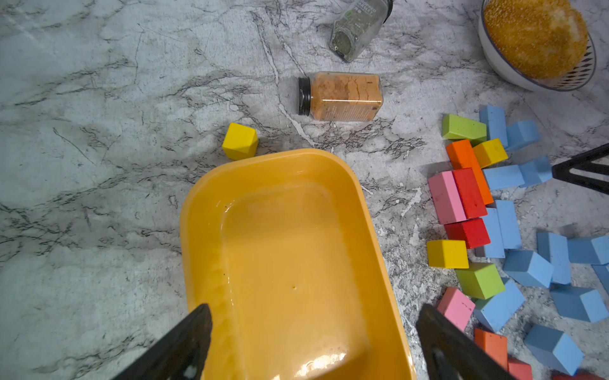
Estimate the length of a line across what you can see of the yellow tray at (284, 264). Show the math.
True span ≈ 16.6 cm
Edge pixels: (187, 298), (382, 258)
Span in pixels = sqrt((382 - 187)^2 + (298 - 258)^2) = 199 px
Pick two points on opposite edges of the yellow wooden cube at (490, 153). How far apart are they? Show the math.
True span ≈ 2.9 cm
Edge pixels: (486, 141), (494, 163)
Span in pixels = sqrt((494 - 486)^2 + (163 - 141)^2) = 23 px
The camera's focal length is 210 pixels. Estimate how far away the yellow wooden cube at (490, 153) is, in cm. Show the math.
Depth = focal length * true span / span in pixels = 210 * 2.9 / 23 = 26.5 cm
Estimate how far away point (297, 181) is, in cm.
25.5
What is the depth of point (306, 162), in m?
0.22
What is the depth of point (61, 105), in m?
0.24
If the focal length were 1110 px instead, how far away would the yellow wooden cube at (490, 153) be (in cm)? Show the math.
Depth = focal length * true span / span in pixels = 1110 * 2.9 / 23 = 140.0 cm
